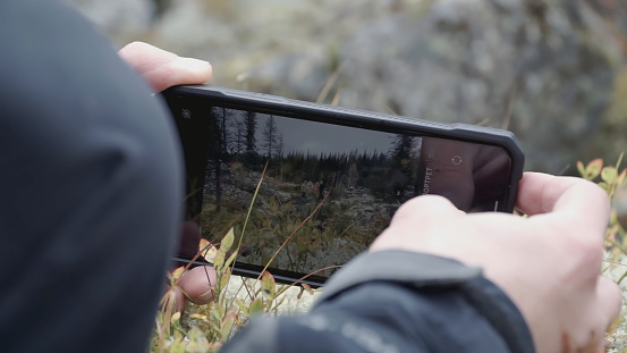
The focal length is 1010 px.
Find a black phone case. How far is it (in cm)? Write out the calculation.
Location: (352, 119)
Endpoints: (164, 95), (522, 157)
Apparent size = sqrt((522 - 164)^2 + (157 - 95)^2) = 363 px
Actual size ≈ 15.2 cm
Distance = focal length * actual size / apparent size = 1010 * 15.2 / 363 = 42.3 cm
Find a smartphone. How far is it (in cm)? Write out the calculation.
Location: (324, 174)
Endpoints: (188, 174), (522, 170)
Apparent size = sqrt((522 - 188)^2 + (174 - 170)^2) = 334 px
Actual size ≈ 14.3 cm
Distance = focal length * actual size / apparent size = 1010 * 14.3 / 334 = 43.2 cm
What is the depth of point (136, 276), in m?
0.258
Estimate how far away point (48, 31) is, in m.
0.255
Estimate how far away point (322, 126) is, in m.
0.426
